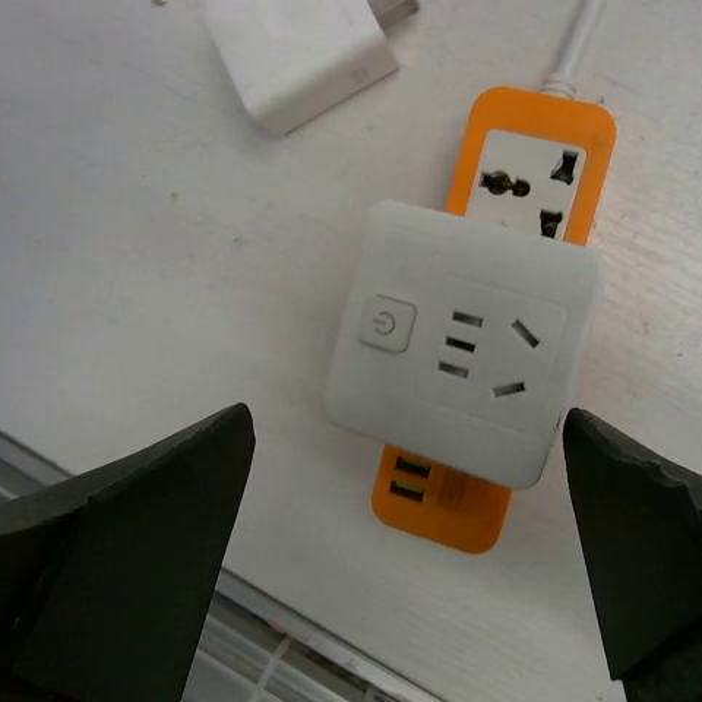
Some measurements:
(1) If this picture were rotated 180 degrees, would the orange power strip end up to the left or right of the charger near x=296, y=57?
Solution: left
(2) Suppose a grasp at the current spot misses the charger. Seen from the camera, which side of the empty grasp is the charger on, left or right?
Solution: left
